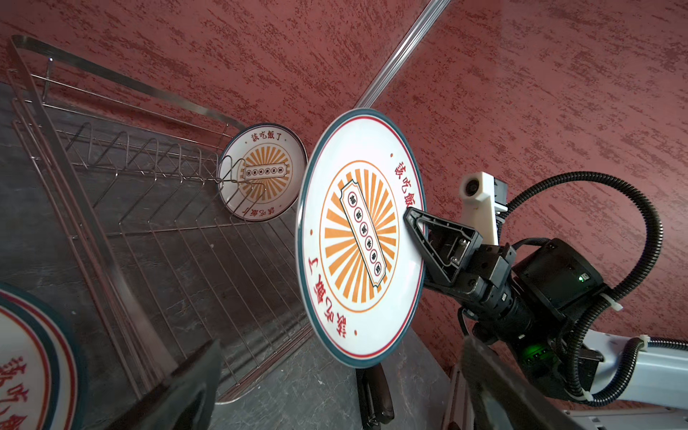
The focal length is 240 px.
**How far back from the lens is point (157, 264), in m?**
0.296 m

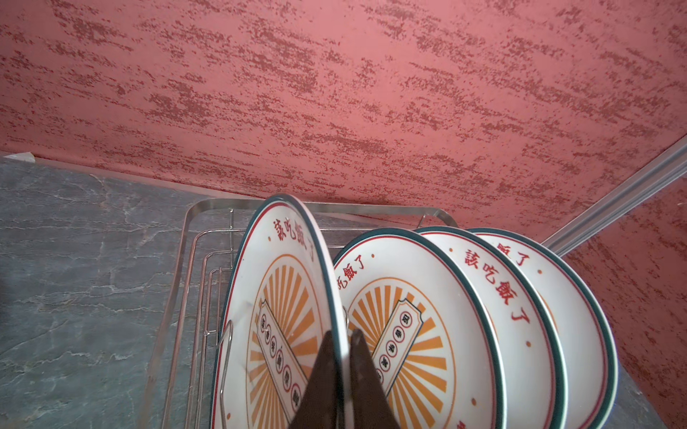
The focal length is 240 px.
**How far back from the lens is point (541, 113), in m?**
0.343 m

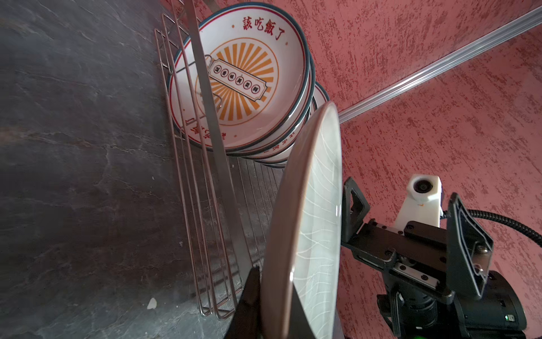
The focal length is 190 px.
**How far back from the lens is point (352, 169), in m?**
0.771 m

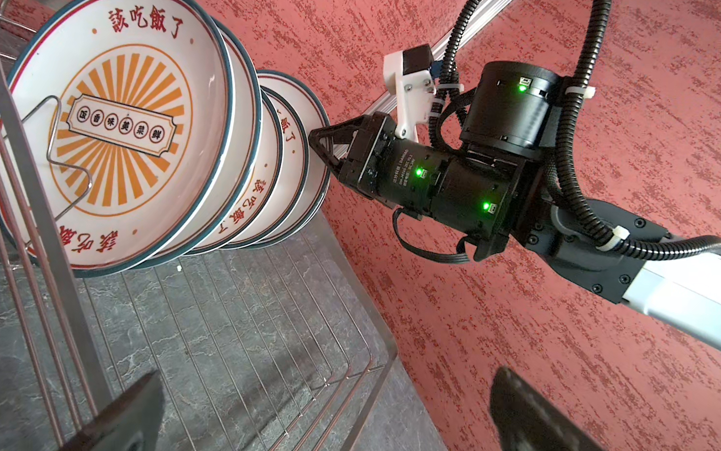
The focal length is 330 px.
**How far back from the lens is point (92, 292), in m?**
0.254 m

